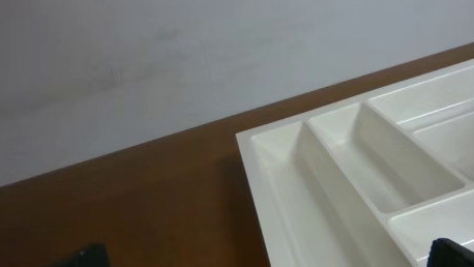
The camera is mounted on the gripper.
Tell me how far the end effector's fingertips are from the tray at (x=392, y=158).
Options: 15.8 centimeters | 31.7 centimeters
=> 31.7 centimeters
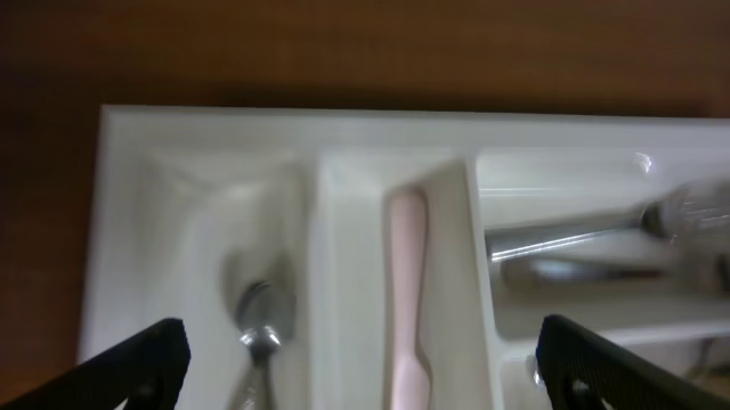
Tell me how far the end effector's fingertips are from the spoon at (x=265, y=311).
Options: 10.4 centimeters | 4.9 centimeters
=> 10.4 centimeters
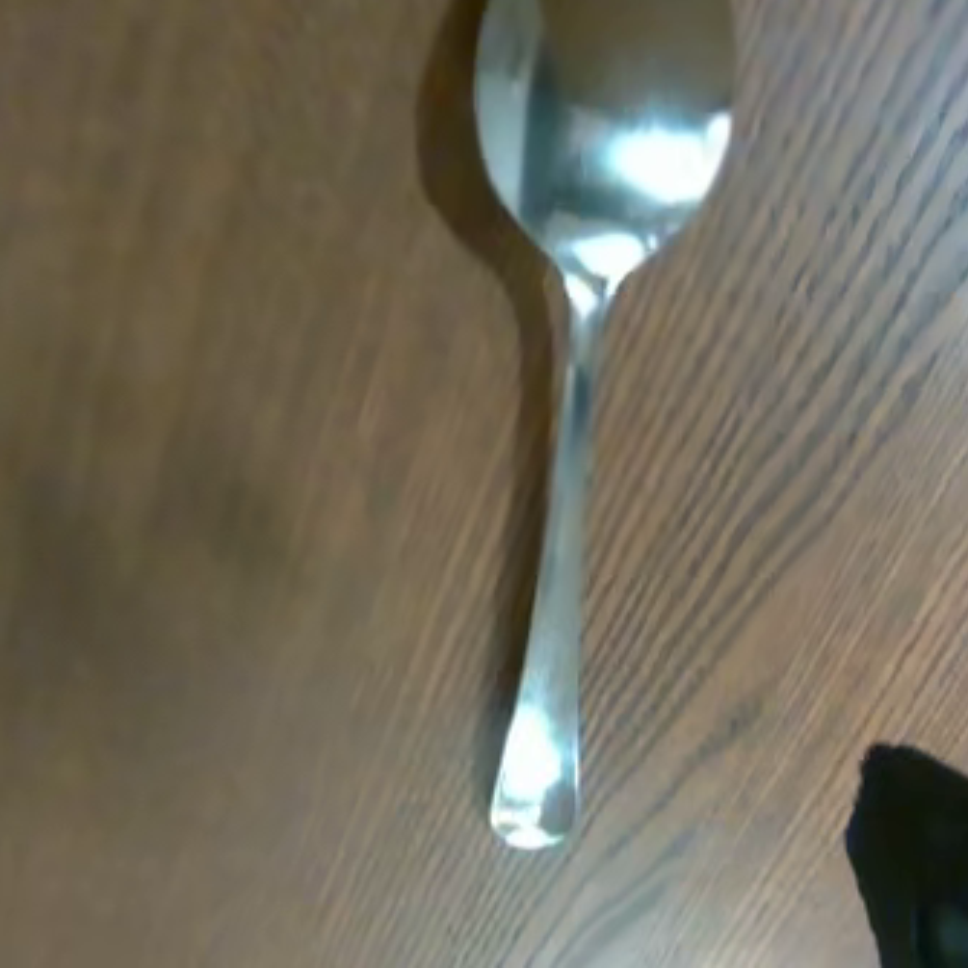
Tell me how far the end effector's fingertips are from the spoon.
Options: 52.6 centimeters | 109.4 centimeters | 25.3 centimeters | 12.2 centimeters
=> 12.2 centimeters
